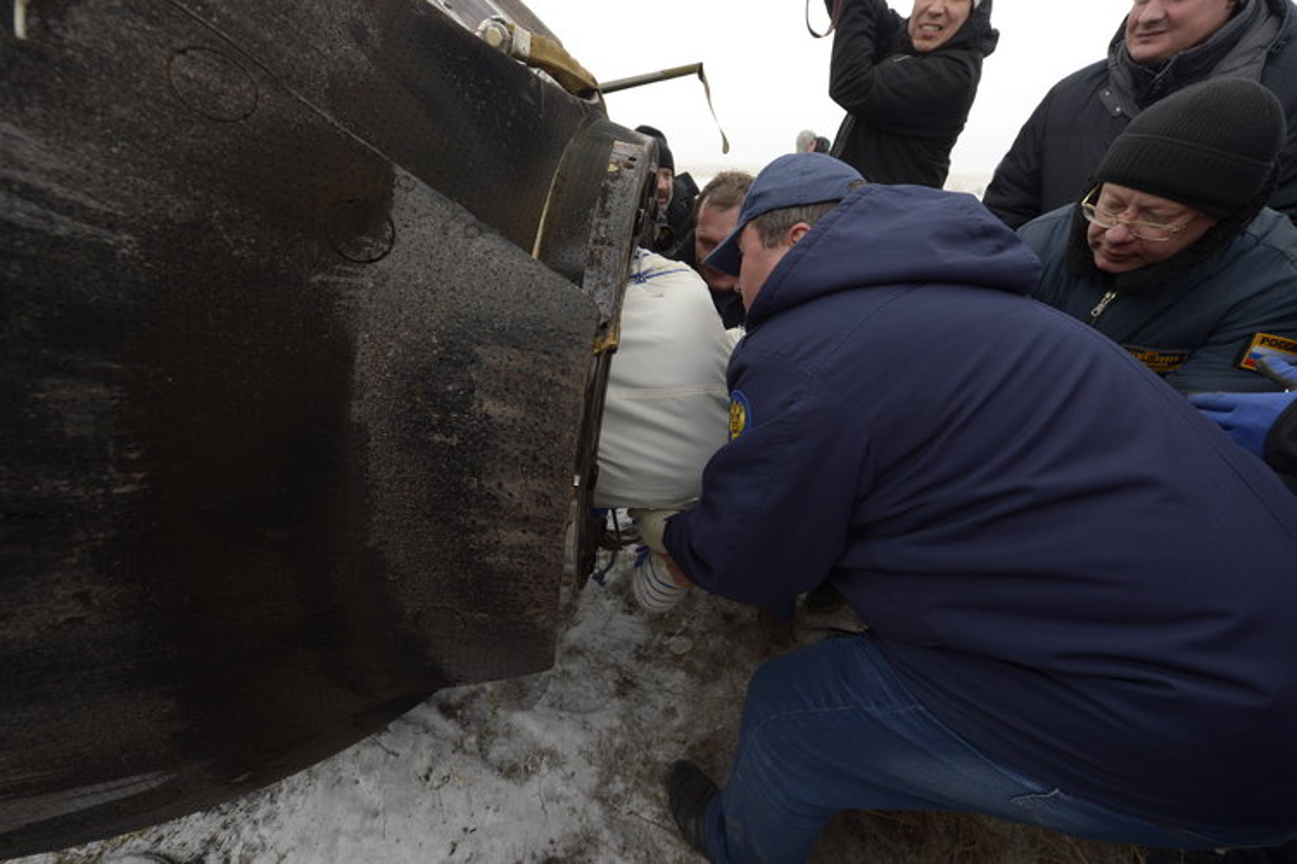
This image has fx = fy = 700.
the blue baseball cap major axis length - 0.23m
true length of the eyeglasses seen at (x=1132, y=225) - 0.15m
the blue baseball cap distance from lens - 0.93m
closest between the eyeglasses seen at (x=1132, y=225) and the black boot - The eyeglasses
